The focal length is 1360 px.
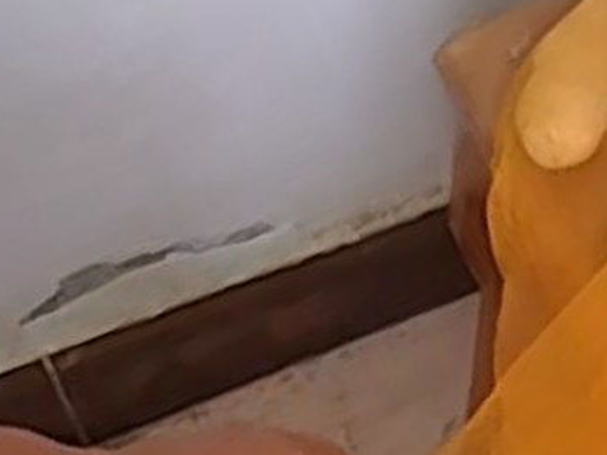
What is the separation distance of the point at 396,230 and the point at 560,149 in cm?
37.3

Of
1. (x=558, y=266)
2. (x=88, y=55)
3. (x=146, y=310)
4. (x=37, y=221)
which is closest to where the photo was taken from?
(x=558, y=266)

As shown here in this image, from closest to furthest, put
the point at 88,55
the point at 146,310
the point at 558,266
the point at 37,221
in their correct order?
the point at 558,266 → the point at 88,55 → the point at 37,221 → the point at 146,310

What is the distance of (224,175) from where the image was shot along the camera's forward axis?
79.8 cm

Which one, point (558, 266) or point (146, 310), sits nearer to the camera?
point (558, 266)

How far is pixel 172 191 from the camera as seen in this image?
2.606 feet

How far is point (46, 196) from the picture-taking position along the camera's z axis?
29.92 inches

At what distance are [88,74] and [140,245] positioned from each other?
15.1cm

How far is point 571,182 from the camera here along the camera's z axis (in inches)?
20.05

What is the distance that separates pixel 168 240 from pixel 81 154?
10.1cm

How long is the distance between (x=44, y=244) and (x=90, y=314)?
0.07 metres

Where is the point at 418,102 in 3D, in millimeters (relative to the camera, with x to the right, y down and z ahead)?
(69, -75, 808)

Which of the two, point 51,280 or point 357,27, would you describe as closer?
point 357,27

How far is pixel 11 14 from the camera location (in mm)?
646

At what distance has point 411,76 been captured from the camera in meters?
0.78

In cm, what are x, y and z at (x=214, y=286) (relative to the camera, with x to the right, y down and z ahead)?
(-5.5, 3.6, 85.5)

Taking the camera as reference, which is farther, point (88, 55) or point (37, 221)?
point (37, 221)

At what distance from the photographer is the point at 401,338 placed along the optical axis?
98.9cm

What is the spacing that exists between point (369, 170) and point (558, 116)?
342 millimetres

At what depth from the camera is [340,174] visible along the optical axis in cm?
83.2

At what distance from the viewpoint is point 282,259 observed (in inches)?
33.94

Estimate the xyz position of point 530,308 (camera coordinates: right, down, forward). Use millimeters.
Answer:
(88, 32, 520)

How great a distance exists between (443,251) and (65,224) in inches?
10.49
